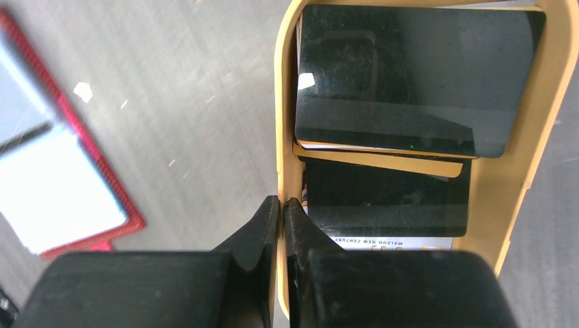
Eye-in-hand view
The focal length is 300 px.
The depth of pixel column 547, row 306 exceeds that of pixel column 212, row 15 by 33 mm.
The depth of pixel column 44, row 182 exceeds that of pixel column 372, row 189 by 50 mm.
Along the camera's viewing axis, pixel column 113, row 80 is 173 mm out.
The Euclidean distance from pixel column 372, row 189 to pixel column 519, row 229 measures 93 mm.
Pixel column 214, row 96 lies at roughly 167 mm from the camera.
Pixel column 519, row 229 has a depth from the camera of 166 mm.
